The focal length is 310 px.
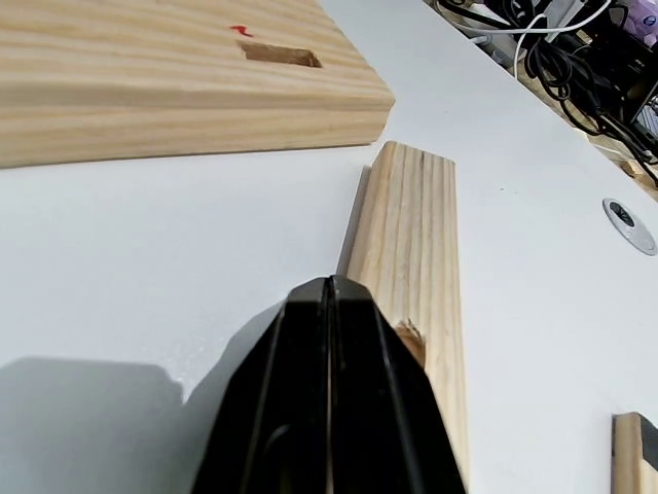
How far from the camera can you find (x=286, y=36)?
0.142m

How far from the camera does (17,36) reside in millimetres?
84

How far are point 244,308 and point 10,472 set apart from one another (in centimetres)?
6.1

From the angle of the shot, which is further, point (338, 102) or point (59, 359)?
point (338, 102)

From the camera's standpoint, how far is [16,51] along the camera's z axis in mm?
81

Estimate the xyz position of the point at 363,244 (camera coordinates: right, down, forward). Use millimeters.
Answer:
(13, -8, 117)

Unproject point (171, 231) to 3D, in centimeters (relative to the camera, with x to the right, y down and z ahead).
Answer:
(-5.2, -1.1, 10.3)

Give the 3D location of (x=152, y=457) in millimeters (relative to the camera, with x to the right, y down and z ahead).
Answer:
(-41, 44, 72)

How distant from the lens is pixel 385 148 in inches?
6.00

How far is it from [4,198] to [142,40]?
0.065m

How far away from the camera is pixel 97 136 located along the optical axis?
0.322 ft

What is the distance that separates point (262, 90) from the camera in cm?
11.5

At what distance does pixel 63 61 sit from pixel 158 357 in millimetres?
87

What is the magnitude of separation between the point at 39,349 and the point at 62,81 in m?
0.070

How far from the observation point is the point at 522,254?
172 mm

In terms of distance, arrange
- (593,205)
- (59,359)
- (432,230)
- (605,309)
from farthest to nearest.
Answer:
1. (593,205)
2. (605,309)
3. (432,230)
4. (59,359)

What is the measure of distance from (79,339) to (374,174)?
12.4 centimetres

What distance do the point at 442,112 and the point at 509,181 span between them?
0.068 meters

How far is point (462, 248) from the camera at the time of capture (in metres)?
0.156

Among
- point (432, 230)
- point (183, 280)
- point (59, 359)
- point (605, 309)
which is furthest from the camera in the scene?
point (605, 309)

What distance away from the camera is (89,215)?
94 millimetres

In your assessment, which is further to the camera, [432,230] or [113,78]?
[432,230]

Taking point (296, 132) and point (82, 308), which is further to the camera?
point (296, 132)
